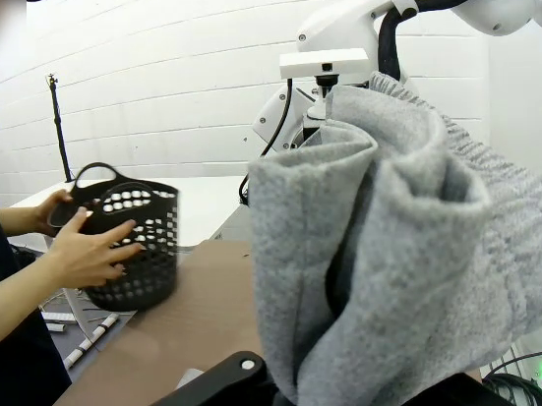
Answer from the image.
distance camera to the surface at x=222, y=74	1.7 m
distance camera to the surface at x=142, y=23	1.7 m
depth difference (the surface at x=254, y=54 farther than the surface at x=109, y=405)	1.2 m
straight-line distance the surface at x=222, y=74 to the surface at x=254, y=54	0.2 m
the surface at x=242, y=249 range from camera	0.8 m
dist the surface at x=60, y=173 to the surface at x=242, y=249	2.0 m
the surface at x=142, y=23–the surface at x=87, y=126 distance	0.7 m
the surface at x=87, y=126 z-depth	2.0 m
